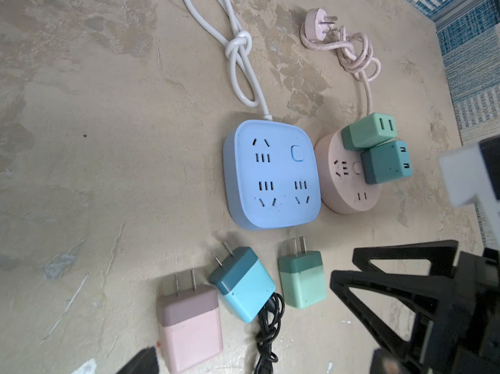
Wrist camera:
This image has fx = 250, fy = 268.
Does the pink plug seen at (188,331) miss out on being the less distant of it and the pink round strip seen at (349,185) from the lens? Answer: no
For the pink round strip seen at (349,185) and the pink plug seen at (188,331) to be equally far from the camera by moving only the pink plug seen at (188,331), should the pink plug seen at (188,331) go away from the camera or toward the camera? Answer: away from the camera
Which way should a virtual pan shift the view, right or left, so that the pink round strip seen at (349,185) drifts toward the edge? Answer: left
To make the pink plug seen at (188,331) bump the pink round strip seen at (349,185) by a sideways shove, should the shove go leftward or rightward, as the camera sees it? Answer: rightward
